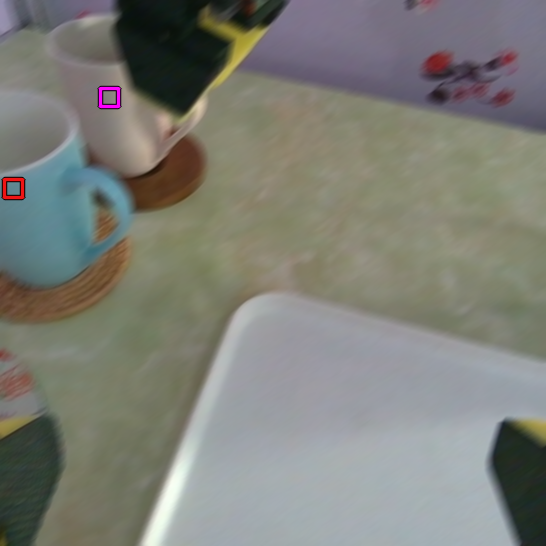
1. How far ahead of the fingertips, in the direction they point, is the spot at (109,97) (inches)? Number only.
10.1
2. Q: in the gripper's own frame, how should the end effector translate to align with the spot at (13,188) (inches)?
5.2 to the left; 0.0 up
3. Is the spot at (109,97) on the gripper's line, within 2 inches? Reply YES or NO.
NO
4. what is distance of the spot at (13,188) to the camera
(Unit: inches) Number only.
8.8
